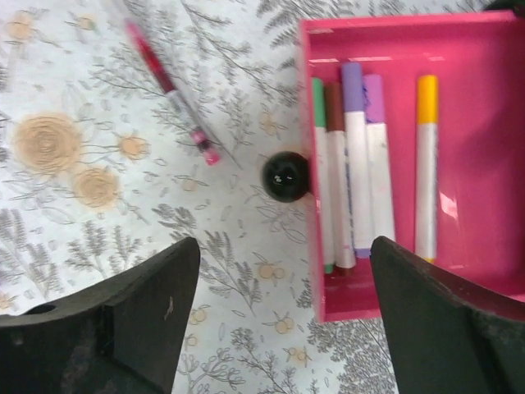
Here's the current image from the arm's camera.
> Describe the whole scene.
A pink open-topped container holding several white-bodied markers with different coloured ends sits on a light surface with a floral and leafy pattern. A red and white pen and a small dark round object lie outside it. Two black gripper fingers reach in from the bottom of the view.
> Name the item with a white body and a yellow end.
A marker pen
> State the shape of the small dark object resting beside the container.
It looks round.
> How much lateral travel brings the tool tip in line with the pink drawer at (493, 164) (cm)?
14.0 cm to the right
